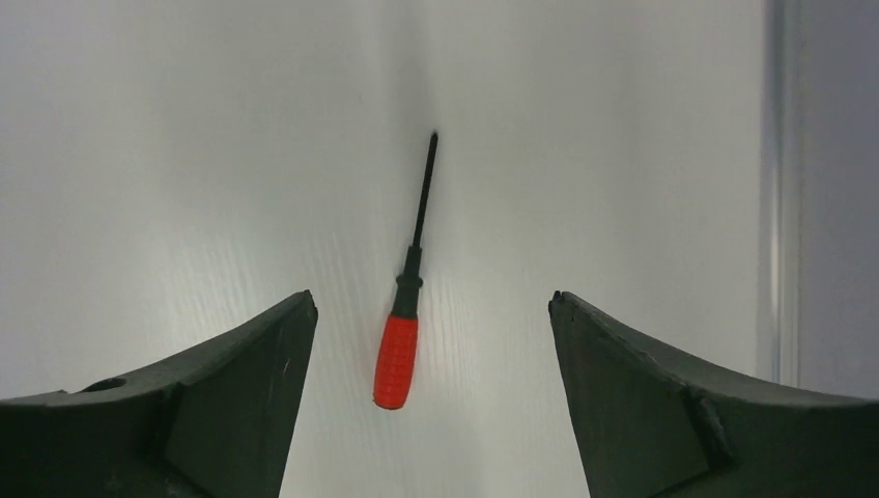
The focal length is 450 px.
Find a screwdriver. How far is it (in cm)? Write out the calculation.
Position in the image: (395, 365)
Opposite edges: (387, 409), (434, 131)
Apparent size = sqrt((434 - 387)^2 + (409 - 131)^2) = 282 px
Real size: about 17.3 cm
Distance from the camera = focal length * real size / apparent size = 450 * 17.3 / 282 = 27.6 cm
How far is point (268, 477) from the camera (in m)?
0.109
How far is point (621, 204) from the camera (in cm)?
30.4
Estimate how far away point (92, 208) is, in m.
0.252
